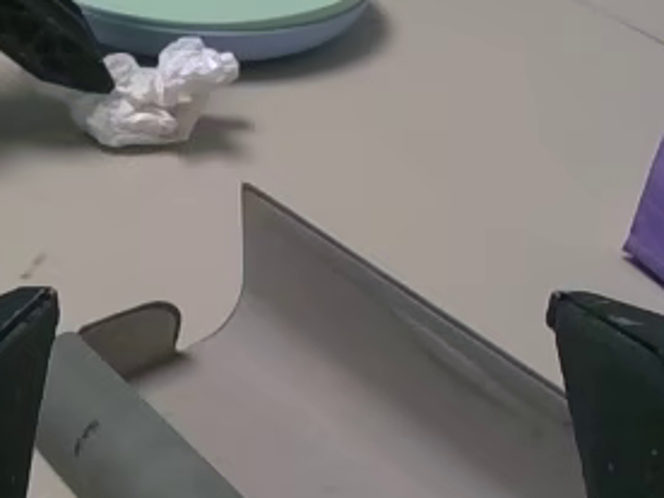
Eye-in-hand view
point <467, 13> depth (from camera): 59.3 centimeters
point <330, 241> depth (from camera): 27.1 centimeters
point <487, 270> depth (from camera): 35.9 centimeters
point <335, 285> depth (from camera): 27.3 centimeters
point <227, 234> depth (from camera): 35.4 centimeters
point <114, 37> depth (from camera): 46.2 centimeters
